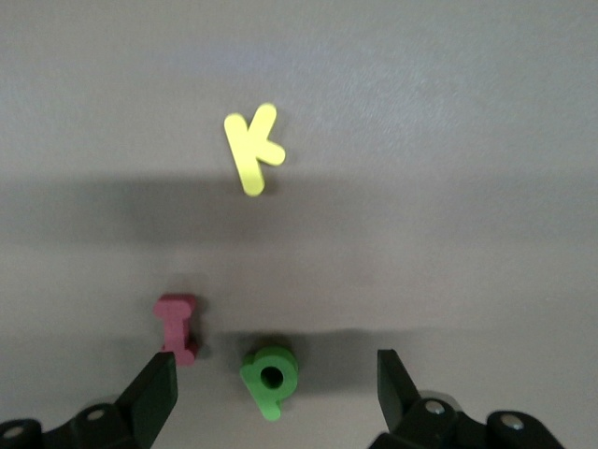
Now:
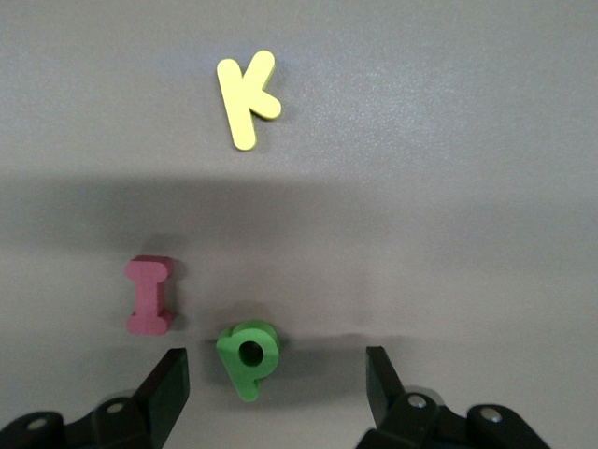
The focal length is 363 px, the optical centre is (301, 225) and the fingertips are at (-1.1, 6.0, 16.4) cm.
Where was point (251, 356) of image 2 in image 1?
[272, 379]
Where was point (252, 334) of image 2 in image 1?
[271, 360]
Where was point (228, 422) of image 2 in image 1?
[254, 438]
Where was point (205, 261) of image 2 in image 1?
[224, 293]
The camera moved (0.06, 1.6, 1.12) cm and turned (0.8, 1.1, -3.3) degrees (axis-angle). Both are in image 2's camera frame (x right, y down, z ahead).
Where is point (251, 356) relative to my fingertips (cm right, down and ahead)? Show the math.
In image 1: (272, 379)
Lens distortion: small
Corrected for the turn = (272, 379) rotated by (-0.8, -1.1, 3.3) degrees = (256, 383)
Disparity in y = 383 - 356 = 27 px
Pixels from centre = 383 - 225 = 158 px
Depth = (focal length × move down - pixels from centre × move ahead) / disparity = (363 × 1.6 - 158 × 1.12) / 27 = (580.8 - 176.96) / 27 = 403.84 / 27 = 15.0 cm
Right of the camera = (x - centre x) × depth / focal length = (251 - 301) × 15.0 / 363 = -2.1 cm
Down from the camera = (y - centre y) × depth / focal length = (356 - 225) × 15.0 / 363 = 5.4 cm
From the fingertips = (right, down, depth) - fingertips = (-2.1, 5.4, 15.0) - (-1.1, 6.0, 16.4) = (-1.0, -0.6, -1.4) cm
Between the fingers? yes
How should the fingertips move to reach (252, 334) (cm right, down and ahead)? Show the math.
In image 1: (271, 360)
Lens distortion: small
Corrected for the turn = (271, 360) rotated by (-0.8, -1.1, 3.3) degrees = (256, 364)
Disparity in y = 364 - 334 = 30 px
Pixels from centre = 364 - 225 = 139 px
Depth = (focal length × move down - pixels from centre × move ahead) / disparity = (363 × 1.6 - 139 × 1.12) / 30 = (580.8 - 155.68) / 30 = 425.12 / 30 = 14.2 cm
Right of the camera = (x - centre x) × depth / focal length = (252 - 301) × 14.2 / 363 = -1.9 cm
Down from the camera = (y - centre y) × depth / focal length = (334 - 225) × 14.2 / 363 = 4.3 cm
From the fingertips = (right, down, depth) - fingertips = (-1.9, 4.3, 14.2) - (-1.1, 6.0, 16.4) = (-0.8, -1.7, -2.2) cm
Between the fingers? no
